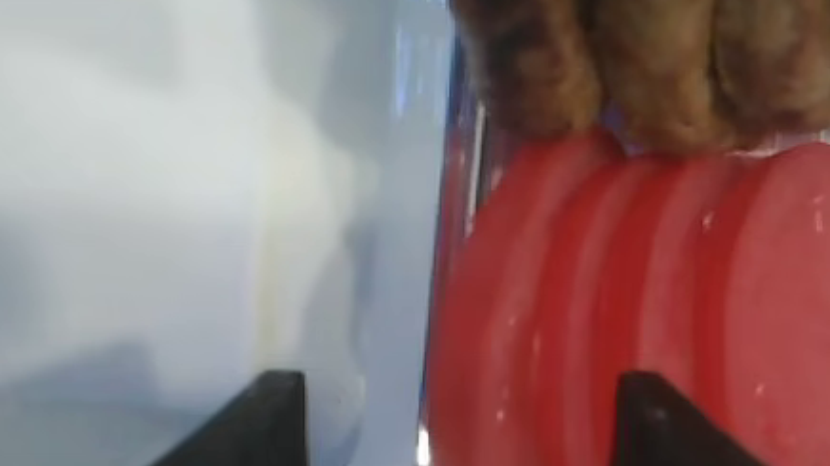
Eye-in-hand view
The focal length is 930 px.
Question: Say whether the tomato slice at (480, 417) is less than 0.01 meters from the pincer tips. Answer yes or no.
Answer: no

